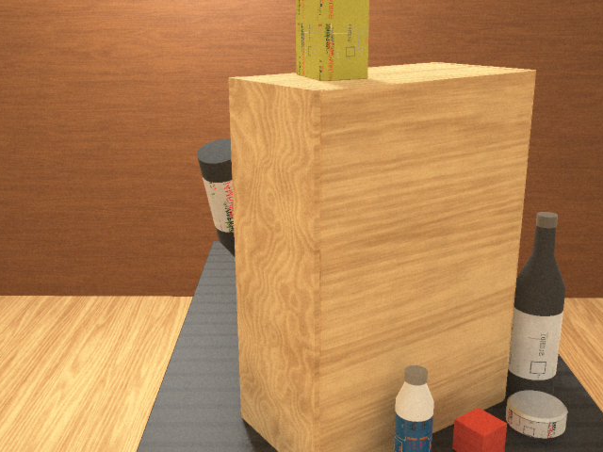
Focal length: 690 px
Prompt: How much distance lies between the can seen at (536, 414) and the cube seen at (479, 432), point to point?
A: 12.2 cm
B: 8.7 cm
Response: A: 12.2 cm

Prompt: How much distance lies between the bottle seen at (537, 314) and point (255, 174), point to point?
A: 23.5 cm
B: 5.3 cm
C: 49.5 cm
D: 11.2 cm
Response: C: 49.5 cm

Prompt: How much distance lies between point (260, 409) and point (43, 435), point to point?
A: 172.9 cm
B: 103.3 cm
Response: A: 172.9 cm

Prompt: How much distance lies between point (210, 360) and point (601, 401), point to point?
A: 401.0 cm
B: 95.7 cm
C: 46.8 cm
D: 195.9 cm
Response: D: 195.9 cm

